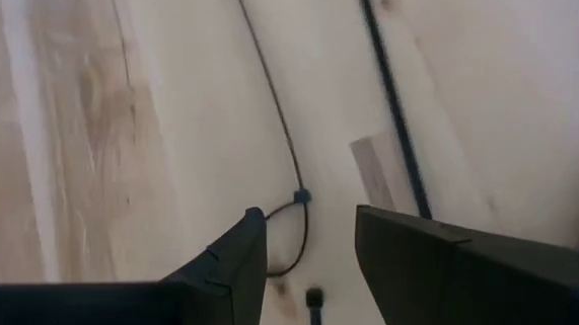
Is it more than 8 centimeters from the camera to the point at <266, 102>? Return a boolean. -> true
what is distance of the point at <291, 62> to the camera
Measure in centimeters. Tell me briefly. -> From where the picture was taken, the point at <291, 62> is about 16.2 centimeters away.
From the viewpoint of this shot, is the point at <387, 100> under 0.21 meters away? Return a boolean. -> true
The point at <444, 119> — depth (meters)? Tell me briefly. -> The point at <444, 119> appears at a camera distance of 0.145 meters.
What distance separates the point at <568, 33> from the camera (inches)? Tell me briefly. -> The point at <568, 33> is at a depth of 5.5 inches.
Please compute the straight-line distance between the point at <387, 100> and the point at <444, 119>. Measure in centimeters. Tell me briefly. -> Taking depth into account, the point at <387, 100> and the point at <444, 119> are 2.6 centimeters apart.
